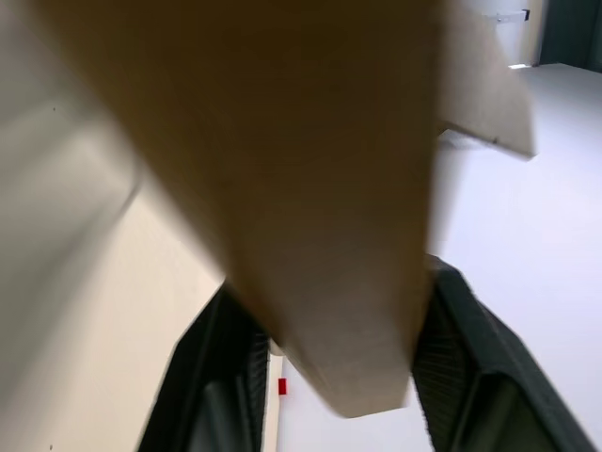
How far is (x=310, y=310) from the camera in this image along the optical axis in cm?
6.4

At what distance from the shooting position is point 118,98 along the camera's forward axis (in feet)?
0.14

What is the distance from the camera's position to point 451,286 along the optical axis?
0.222 ft

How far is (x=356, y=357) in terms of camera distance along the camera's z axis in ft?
0.24

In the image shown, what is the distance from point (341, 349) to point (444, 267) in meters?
0.03

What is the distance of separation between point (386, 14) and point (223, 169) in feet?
0.09

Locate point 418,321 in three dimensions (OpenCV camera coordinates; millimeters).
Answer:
(23, 18, 69)

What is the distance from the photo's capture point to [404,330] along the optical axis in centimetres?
6.9

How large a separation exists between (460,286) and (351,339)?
2.2 cm

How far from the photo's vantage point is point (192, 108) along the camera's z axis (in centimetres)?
4.4

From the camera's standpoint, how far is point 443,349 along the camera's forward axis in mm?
65

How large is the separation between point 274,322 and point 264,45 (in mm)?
45

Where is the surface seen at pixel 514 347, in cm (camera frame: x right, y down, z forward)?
(3.6, 2.0, 6.1)

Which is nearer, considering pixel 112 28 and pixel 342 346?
pixel 112 28

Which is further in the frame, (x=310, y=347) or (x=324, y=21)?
(x=310, y=347)

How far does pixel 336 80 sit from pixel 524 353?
0.176 ft

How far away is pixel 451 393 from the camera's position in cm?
6.4

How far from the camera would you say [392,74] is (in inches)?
1.79

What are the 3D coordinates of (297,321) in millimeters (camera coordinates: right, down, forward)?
(0, 17, 65)
